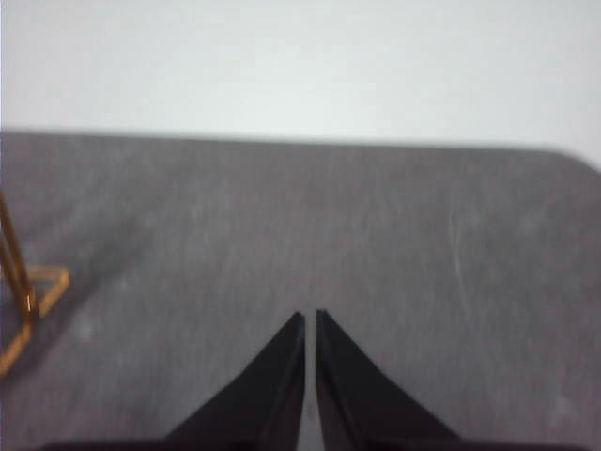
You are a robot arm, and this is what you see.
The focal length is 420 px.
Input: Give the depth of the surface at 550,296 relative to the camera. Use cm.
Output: 35.9 cm
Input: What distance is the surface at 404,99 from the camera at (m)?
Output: 0.679 m
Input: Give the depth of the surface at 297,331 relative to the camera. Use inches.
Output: 4.2 in
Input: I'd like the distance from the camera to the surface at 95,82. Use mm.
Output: 672 mm
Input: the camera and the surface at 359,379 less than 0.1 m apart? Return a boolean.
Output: true
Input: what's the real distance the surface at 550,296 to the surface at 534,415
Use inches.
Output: 5.4 in
